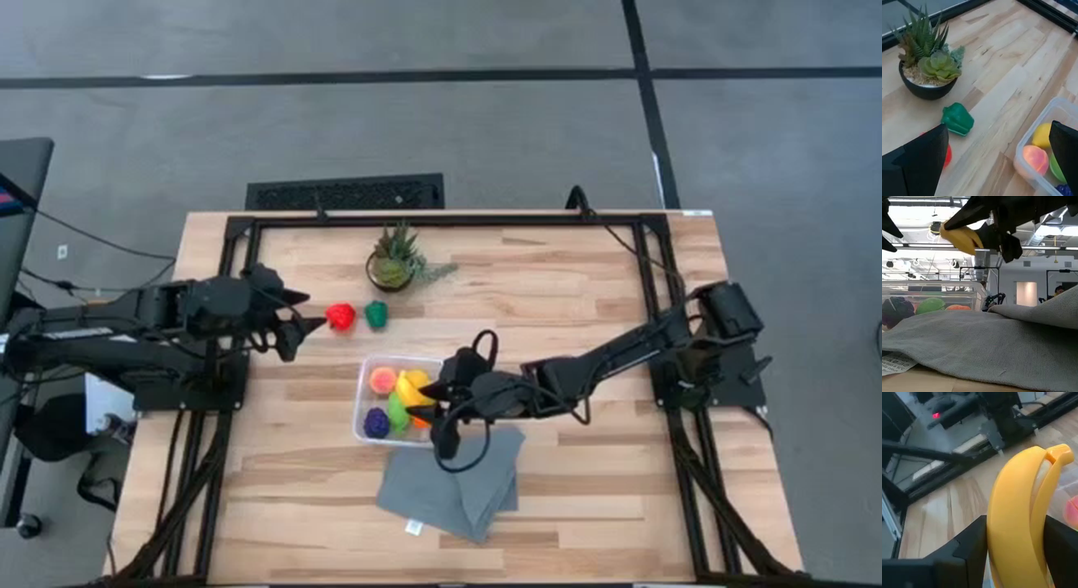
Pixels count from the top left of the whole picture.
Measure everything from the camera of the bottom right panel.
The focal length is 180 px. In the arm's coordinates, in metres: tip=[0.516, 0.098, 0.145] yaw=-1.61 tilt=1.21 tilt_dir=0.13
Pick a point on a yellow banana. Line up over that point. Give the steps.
Yellow banana: at (1021, 517)
Spot straight below the gripper: (1013, 521)
Error right in the image ≈ 0.011 m
Error up in the image ≈ -0.017 m (measured in the arm's xy plane; from this camera angle, the point appears above the landing spot)
Image right, in the arm's axes = (cos(yaw), sin(yaw)) = (cos(-1.61), sin(-1.61)) = (-0.039, -0.999)
Image up, in the arm's axes = (-sin(yaw), cos(yaw)) = (0.999, -0.039)
Move = error right · image right + error up · image up = 0.011 · (-0.039, -0.999) + (-0.017) · (0.999, -0.039) = (-0.017, -0.010) m
New position = tip + move = (0.516, 0.098) + (-0.017, -0.010) = (0.499, 0.088) m
Distance to move = √((-0.017)² + (-0.010)²) = 0.01972 m
Lined up before the move (within 0.02 m)? 0.01972 < 0.02, so yes
